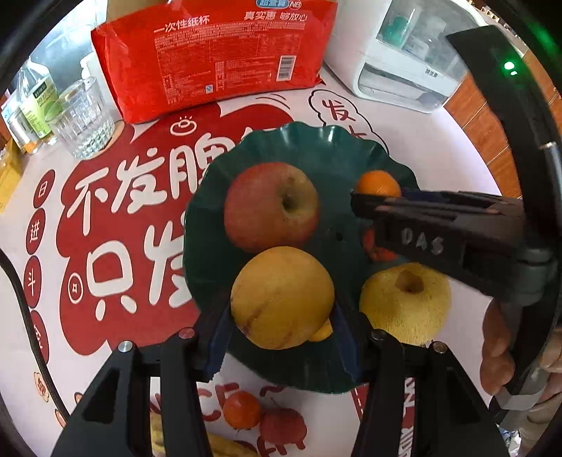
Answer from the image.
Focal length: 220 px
- How far does the camera sit from the red apple near [270, 207]? (in centimetres) Return JSON.
- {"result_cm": 12.4}
- How far does the camera sit from the yellow apple near [404, 302]? (in centimetres) Return JSON.
- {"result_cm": 11.2}
- How far does the camera sit from the green plate near [316, 158]? (in centimetres) Return JSON.
- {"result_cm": 19.9}
- How far does the camera sit from the yellow-brown pear near [281, 299]? (in centimetres) Return JSON.
- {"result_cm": 8.5}
- 9 cm wide hole, the yellow-brown pear near [281, 299] pass or not
Return JSON.
- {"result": true}
